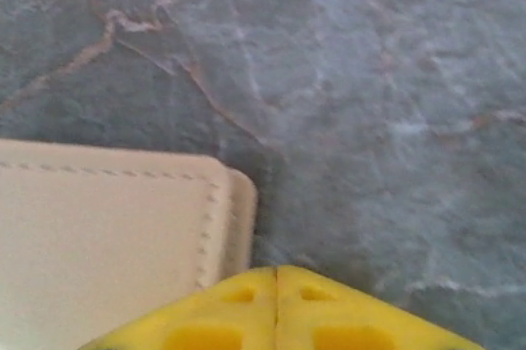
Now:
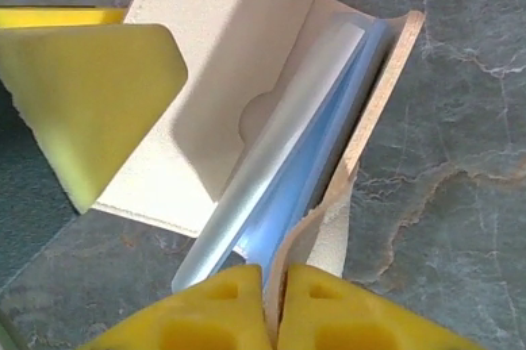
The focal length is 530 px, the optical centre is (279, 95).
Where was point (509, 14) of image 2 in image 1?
[366, 200]
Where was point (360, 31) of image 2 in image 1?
moved
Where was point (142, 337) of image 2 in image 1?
on the gripper
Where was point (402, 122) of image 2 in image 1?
out of view
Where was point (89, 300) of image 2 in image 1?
out of view
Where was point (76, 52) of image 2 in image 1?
out of view
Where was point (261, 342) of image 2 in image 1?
on the gripper
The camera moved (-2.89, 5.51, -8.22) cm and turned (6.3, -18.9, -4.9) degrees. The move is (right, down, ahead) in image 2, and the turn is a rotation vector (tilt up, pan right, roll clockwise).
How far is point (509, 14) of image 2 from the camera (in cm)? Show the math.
Match in image 1: (366, 200)
Lens distortion: small
Corrected for the turn = (366, 200) rotated by (-6.3, 18.9, 4.9) degrees = (556, 296)
Disparity in y = 296 − 14 = 282 px
Pixels from centre = 296 − 95 = 201 px
Depth = (focal length × move down − pixels from centre × move ahead) / disparity = (530 × 5.51 − 201 × (-8.22)) / 282 = (2920.3 − (-1652.22)) / 282 = 4572.52 / 282 = 16.2 cm
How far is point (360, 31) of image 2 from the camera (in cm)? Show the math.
Match in image 1: it moved, so can't triangulate
Depth ≈ 12.3 cm
